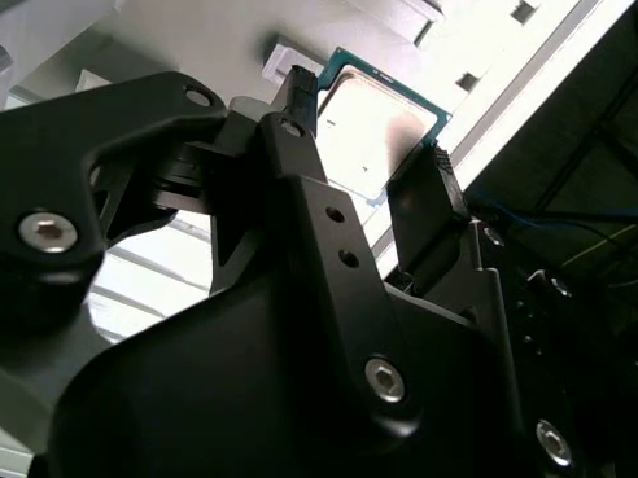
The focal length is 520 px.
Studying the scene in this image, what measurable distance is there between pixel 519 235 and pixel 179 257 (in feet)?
3.868

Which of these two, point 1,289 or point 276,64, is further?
point 276,64

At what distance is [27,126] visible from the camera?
7.8 centimetres

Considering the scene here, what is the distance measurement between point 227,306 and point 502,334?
49 millimetres

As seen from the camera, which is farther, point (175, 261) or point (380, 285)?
point (175, 261)

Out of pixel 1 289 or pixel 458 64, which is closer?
pixel 1 289

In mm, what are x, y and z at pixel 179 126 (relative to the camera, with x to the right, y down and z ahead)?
(-27, -22, 99)

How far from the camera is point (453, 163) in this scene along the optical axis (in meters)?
0.287

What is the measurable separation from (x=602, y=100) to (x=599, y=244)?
0.425 meters

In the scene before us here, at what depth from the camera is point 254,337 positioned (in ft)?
0.237

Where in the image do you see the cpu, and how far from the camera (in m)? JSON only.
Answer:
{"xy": [374, 128], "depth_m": 0.150}

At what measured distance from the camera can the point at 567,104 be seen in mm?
1123

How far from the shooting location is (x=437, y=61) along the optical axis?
9.67 inches

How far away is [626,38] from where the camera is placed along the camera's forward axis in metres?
1.035

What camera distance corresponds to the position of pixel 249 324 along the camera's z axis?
74 mm

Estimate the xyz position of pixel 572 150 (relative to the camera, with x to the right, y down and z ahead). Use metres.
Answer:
(0.597, -0.207, 1.193)

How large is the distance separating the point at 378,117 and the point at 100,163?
0.285ft

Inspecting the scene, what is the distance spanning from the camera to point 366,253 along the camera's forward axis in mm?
88
